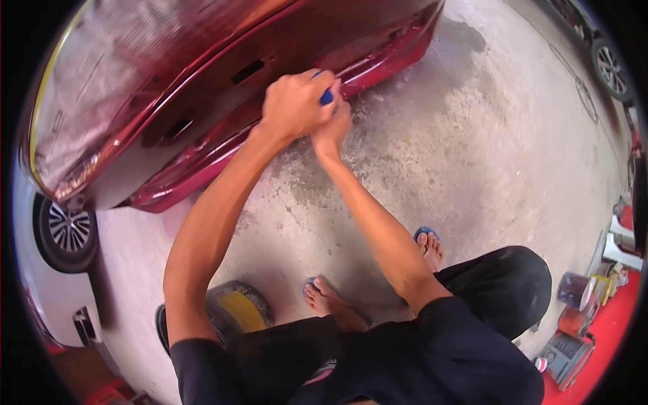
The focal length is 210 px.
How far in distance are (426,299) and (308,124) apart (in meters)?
0.29

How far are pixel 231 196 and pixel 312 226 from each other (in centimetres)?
41.9

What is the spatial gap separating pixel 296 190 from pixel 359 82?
0.38 m

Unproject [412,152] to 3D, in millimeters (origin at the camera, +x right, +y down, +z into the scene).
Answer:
(264, -173, 615)

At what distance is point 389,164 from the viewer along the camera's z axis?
0.62 m

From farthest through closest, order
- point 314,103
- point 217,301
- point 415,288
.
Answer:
1. point 217,301
2. point 415,288
3. point 314,103

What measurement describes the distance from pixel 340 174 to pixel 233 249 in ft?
1.78

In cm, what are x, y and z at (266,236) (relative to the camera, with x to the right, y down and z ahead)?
(-21.3, 10.0, 67.4)

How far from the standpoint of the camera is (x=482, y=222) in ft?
1.94

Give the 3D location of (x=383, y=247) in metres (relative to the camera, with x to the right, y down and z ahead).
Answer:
(0.088, 0.067, 0.328)

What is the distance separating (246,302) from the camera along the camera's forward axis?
562 mm

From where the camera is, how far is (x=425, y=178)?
61.2 centimetres

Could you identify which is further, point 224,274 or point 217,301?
point 224,274

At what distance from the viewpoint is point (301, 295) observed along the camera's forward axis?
0.67 metres

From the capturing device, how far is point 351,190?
348mm

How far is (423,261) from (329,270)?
39.4cm

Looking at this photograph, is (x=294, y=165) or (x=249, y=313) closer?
(x=249, y=313)

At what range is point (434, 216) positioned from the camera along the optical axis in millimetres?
606

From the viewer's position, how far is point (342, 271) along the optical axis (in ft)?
2.11

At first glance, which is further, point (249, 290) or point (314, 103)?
point (249, 290)

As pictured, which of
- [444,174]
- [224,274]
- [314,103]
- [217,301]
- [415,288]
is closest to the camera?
[314,103]

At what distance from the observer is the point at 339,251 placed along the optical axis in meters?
0.65

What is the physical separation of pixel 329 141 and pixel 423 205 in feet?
1.34
